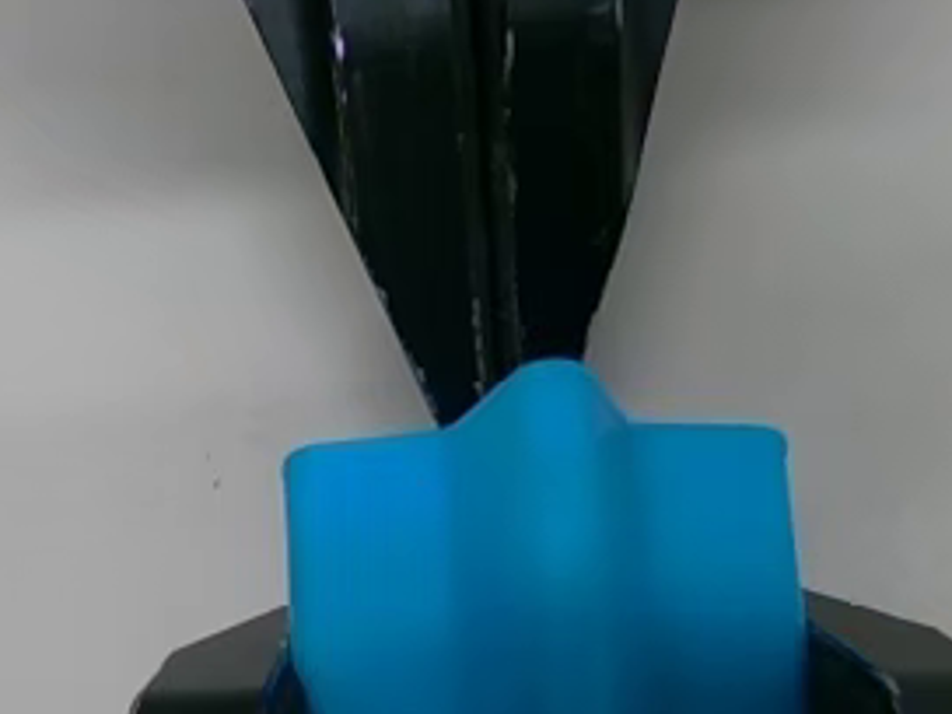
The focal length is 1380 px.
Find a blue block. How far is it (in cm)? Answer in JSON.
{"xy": [551, 649], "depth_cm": 7.5}
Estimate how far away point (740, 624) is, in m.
0.081
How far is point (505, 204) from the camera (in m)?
0.086
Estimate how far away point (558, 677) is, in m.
0.075
